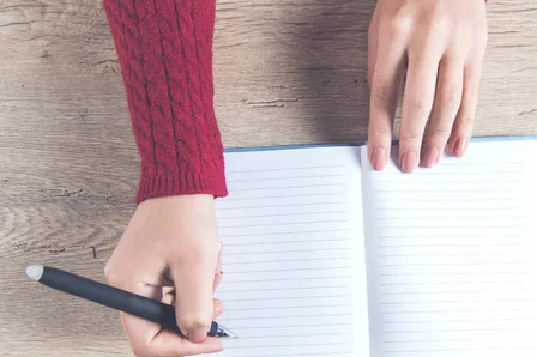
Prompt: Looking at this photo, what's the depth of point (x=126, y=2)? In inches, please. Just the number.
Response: 23.6

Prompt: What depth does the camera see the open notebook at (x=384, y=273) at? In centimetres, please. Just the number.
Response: 64.5

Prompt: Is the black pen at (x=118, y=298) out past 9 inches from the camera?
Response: Yes.

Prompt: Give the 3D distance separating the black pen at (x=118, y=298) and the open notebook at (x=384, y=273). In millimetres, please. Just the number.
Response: 181

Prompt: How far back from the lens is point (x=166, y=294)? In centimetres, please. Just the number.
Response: 60.0

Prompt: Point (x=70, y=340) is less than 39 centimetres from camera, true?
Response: No.

